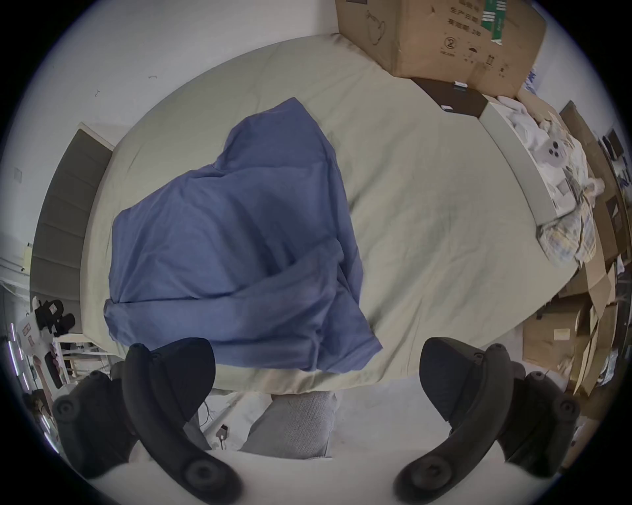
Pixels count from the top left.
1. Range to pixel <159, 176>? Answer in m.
0.339 metres.
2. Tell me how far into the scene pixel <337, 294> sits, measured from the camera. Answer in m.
0.228 metres.
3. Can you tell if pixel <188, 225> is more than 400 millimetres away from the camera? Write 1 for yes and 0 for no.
0
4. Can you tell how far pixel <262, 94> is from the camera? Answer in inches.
13.5 inches.
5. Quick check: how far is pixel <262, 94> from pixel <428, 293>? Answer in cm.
54.2 centimetres.
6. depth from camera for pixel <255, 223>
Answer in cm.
26.6 centimetres.
